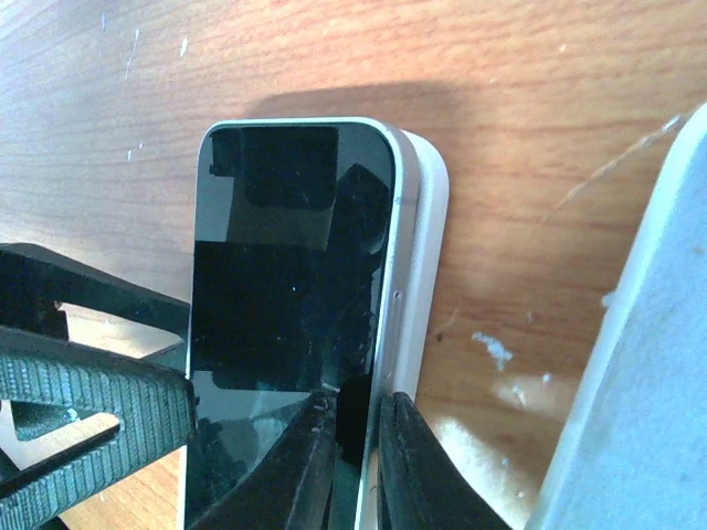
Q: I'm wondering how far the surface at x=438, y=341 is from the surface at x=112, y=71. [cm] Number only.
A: 18.5
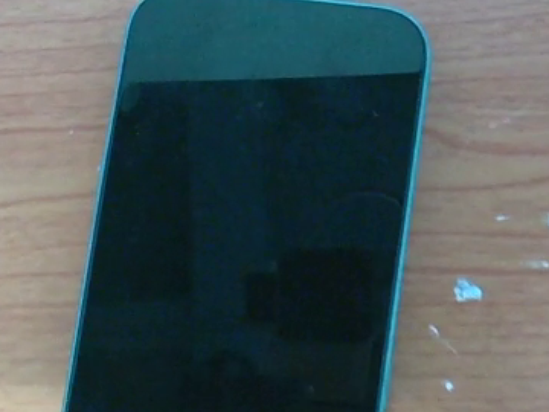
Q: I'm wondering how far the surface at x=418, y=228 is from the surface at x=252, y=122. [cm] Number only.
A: 4.5
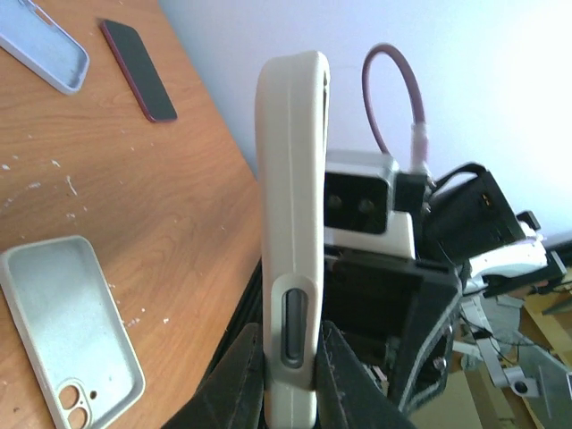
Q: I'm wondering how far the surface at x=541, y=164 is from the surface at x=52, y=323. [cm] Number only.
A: 81.4
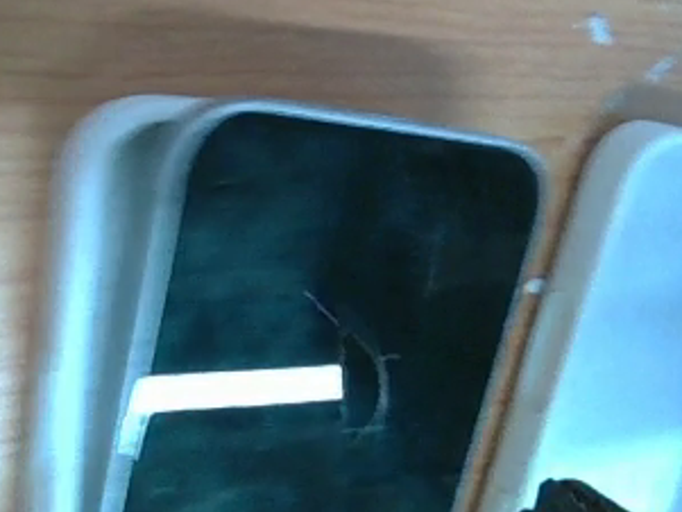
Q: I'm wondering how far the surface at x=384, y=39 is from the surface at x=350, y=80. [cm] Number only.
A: 1.0
